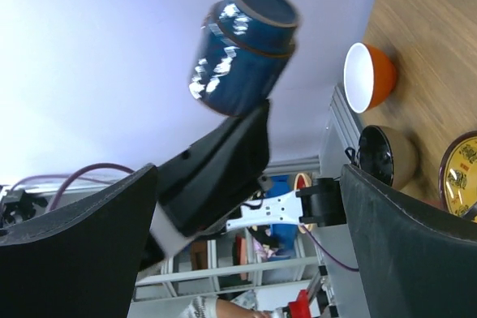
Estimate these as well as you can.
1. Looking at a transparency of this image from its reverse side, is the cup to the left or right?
left
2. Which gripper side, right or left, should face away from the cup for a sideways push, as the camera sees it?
left
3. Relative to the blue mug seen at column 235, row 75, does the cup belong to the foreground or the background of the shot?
the background
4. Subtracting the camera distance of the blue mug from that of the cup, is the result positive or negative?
positive
